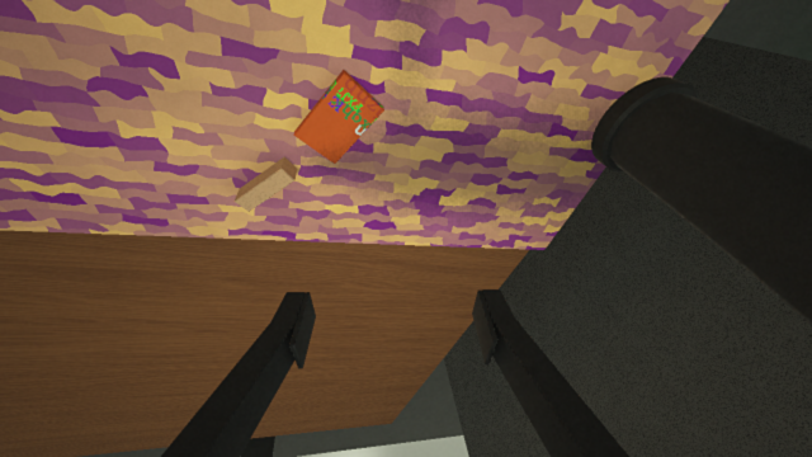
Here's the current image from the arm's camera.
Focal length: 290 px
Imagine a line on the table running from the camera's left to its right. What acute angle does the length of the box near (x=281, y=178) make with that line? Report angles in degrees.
31°
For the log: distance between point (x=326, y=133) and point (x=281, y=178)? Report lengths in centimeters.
5.5 cm
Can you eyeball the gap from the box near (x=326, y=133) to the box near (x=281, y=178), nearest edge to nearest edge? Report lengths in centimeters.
2.6 cm
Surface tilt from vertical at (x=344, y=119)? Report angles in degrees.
90°
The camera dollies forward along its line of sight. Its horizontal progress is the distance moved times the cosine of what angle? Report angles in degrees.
46°
